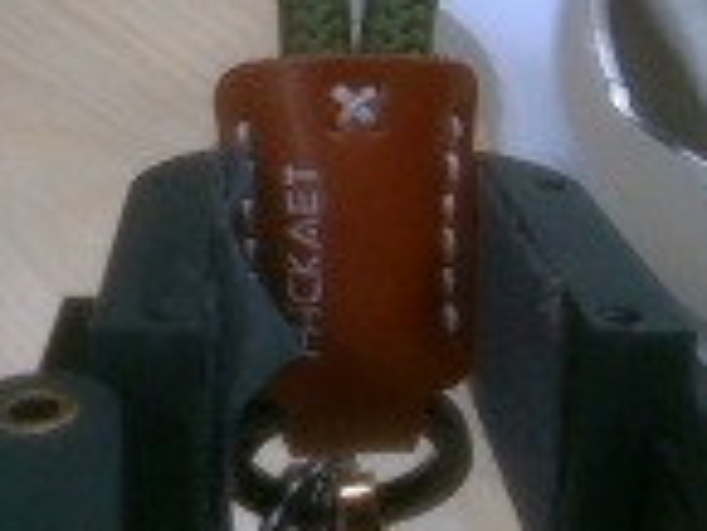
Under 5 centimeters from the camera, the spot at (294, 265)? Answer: nope
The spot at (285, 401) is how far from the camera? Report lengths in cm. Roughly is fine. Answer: 9 centimeters
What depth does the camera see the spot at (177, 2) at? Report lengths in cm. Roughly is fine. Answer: 30 centimeters
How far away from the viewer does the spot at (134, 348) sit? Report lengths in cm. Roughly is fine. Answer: 7 centimeters
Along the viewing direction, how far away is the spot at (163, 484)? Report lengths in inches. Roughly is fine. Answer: 3 inches
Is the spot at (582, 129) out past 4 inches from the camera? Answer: yep
